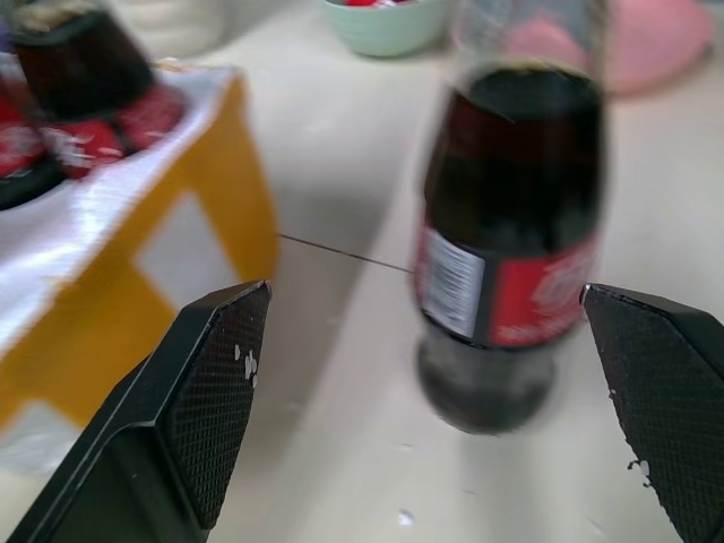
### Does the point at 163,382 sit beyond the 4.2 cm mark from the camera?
Yes

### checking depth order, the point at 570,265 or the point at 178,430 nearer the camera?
The point at 178,430

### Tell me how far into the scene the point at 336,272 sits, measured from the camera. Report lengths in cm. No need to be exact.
Approx. 26 cm

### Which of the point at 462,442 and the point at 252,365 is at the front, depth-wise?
The point at 252,365

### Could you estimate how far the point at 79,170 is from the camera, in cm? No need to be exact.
Approx. 17 cm

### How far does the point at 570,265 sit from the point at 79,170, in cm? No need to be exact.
Approx. 17 cm

